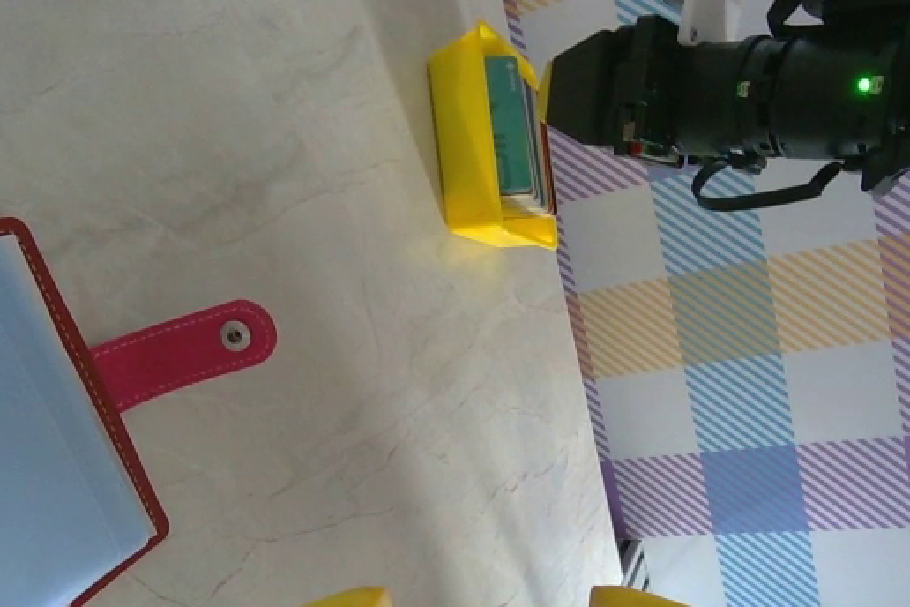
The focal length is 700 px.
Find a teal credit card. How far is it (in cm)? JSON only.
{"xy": [503, 73], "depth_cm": 42.3}
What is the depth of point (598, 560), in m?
0.59
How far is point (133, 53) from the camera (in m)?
0.23
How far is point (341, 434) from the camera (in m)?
0.31
